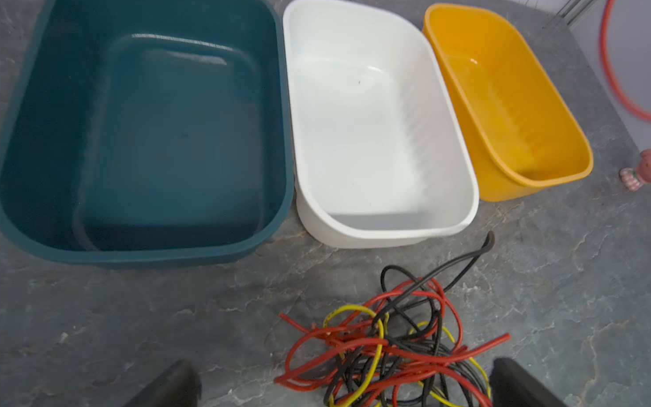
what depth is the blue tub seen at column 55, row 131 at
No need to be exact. 21 cm.
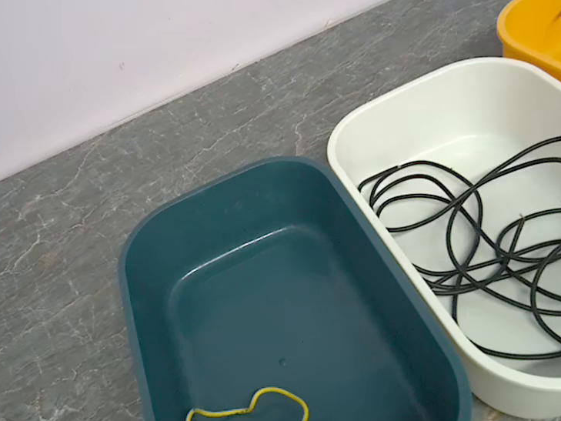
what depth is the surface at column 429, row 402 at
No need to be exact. 31 cm.
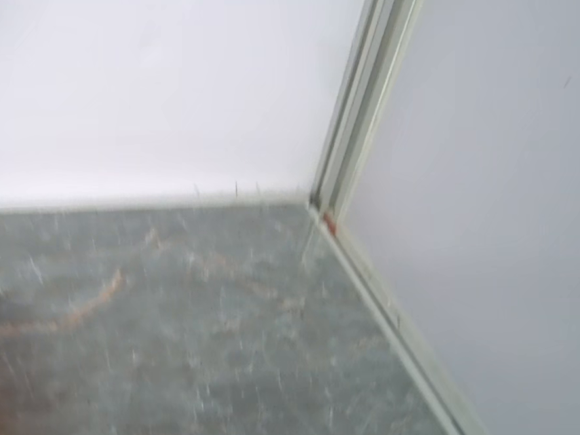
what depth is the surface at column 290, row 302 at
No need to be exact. 40 cm.
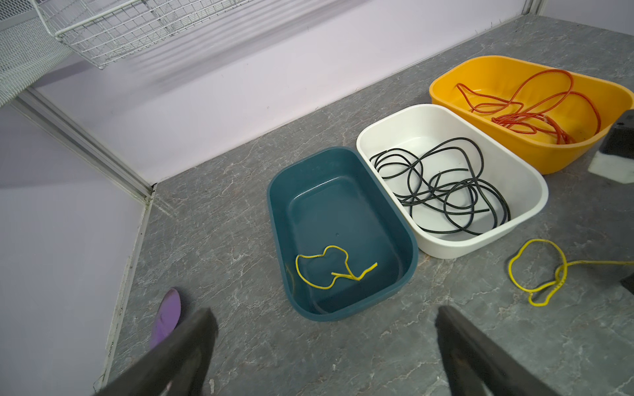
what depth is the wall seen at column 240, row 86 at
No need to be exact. 55 cm.
